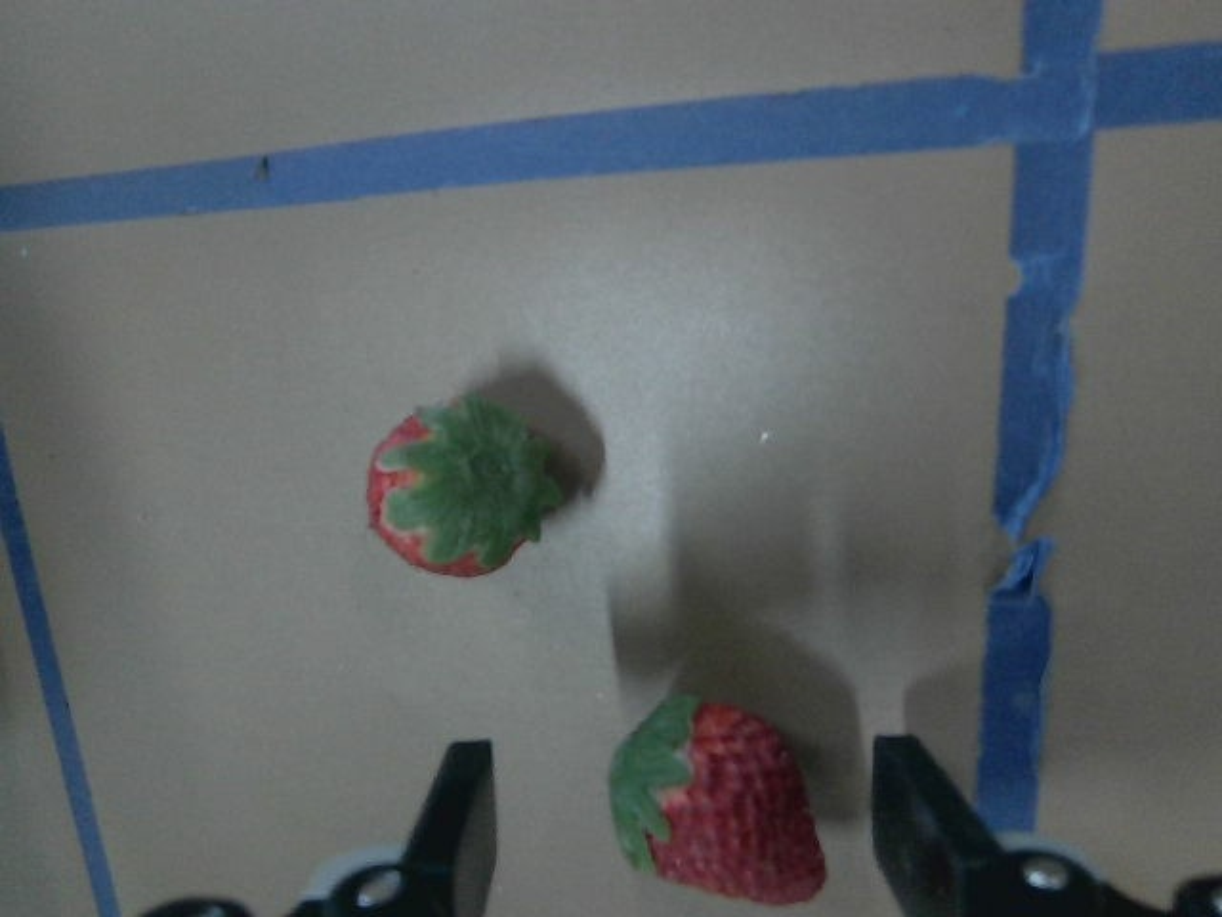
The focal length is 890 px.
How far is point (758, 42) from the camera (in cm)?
13.3
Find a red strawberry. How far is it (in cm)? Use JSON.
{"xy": [711, 807], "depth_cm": 14.8}
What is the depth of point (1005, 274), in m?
0.129
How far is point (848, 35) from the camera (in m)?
0.128
